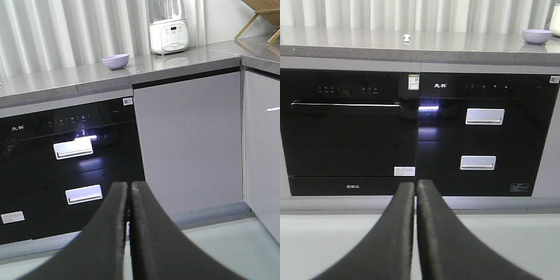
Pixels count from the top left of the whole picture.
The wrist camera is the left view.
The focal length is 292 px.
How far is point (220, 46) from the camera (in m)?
1.56
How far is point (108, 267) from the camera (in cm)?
6.2
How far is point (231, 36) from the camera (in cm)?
180.8
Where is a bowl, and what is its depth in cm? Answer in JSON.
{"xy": [115, 61], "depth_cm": 134.6}
